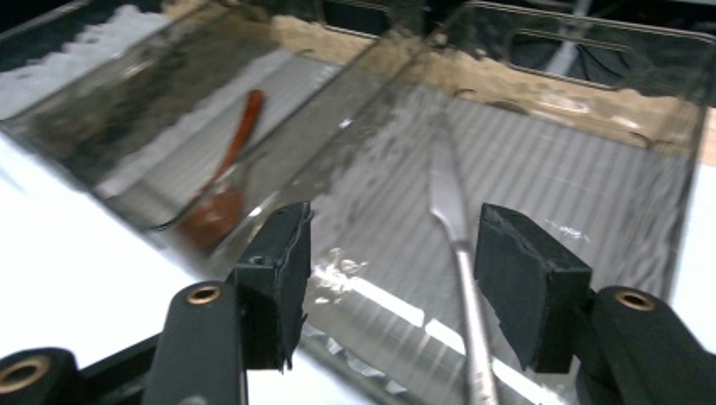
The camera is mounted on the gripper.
What distance separates the knife at (x=453, y=220) from the camera, in metres? about 0.241 m
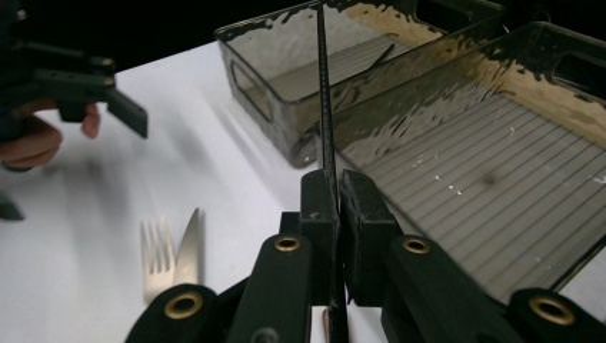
What distance separates the point at (x=575, y=225) from the camera, in metres? about 0.233 m
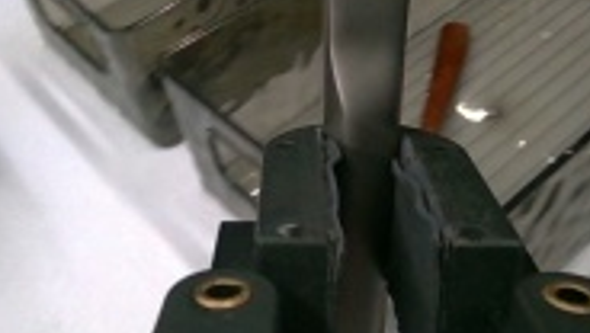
What distance separates the point at (x=521, y=104) from the camera, in metres? about 0.342 m
